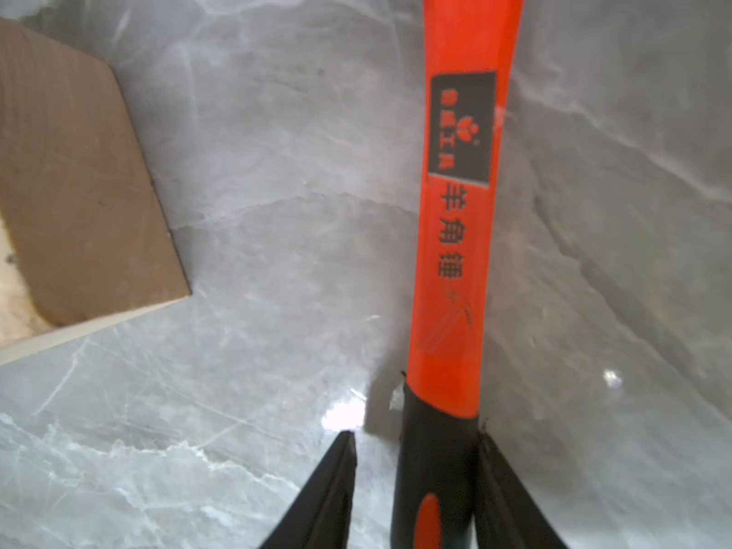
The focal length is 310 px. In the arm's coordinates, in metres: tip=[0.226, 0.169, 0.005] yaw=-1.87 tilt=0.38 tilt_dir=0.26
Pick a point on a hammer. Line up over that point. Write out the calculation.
Hammer: pixel (463, 213)
Spot straight below the gripper: (412, 449)
Error right in the picture ~ 0.015 m
Error up in the picture ~ 0.066 m
Picture right, in the arm's axes = (cos(yaw), sin(yaw)) = (cos(-1.87), sin(-1.87)) = (-0.295, -0.956)
Picture up, in the arm's axes = (-sin(yaw), cos(yaw)) = (0.956, -0.295)
Move = error right * picture right + error up * picture up = 0.015 * (-0.295, -0.956) + 0.066 * (0.956, -0.295) = (0.059, -0.034) m
Target = tip + move = (0.226, 0.169) + (0.059, -0.034) = (0.285, 0.135) m
Length of the move = sqrt(0.059**2 + (-0.034)**2) = 0.068 m
Already lined up (within 0.02 m)? 0.068 >= 0.02, so no
